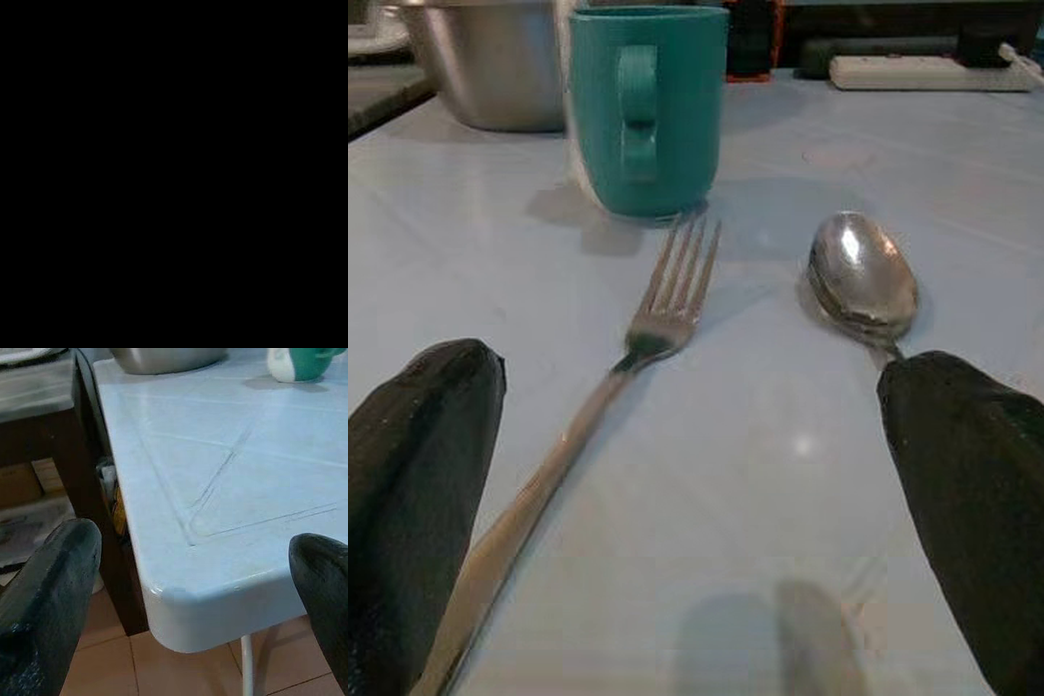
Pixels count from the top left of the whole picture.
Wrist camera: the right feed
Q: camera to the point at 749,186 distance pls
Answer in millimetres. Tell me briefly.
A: The point at 749,186 is at a depth of 348 millimetres.
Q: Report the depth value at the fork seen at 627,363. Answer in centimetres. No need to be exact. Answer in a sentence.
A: Looking through the camera, the fork seen at 627,363 is about 20 centimetres away.
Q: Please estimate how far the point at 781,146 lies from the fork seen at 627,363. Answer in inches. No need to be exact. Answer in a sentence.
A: The segment joining the point at 781,146 and the fork seen at 627,363 has a length of 11 inches.
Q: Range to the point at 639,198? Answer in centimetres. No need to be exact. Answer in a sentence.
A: The point at 639,198 appears at a camera distance of 28 centimetres.
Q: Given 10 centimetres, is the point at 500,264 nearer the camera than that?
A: no
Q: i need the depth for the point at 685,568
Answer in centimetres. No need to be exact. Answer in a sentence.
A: The camera is separated from the point at 685,568 by 13 centimetres.
